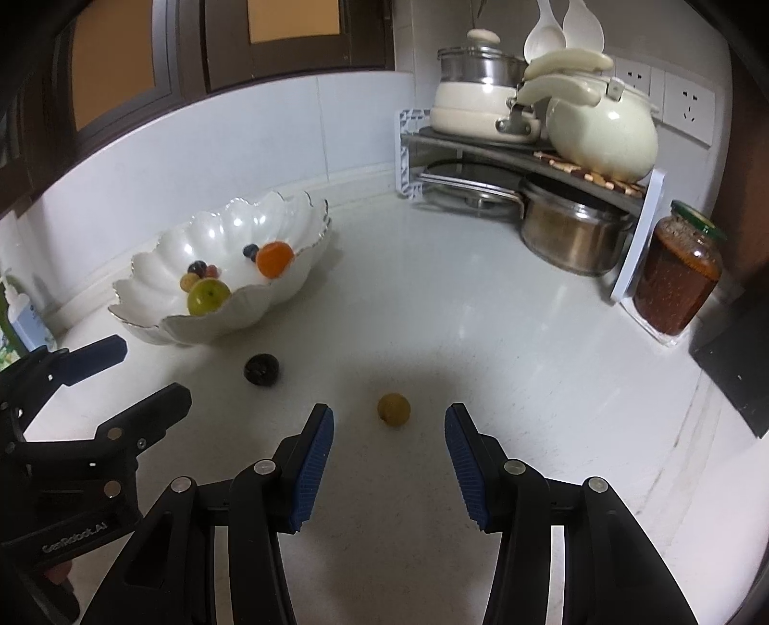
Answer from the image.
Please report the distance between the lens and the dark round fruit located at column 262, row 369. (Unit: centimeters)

21 centimeters

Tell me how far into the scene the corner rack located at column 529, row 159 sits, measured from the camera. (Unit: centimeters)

28 centimeters

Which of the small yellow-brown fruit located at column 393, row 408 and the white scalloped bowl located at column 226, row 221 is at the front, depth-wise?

the small yellow-brown fruit

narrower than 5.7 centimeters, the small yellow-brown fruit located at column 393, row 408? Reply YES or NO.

YES

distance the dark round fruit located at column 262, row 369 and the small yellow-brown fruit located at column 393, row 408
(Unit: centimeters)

10 centimeters

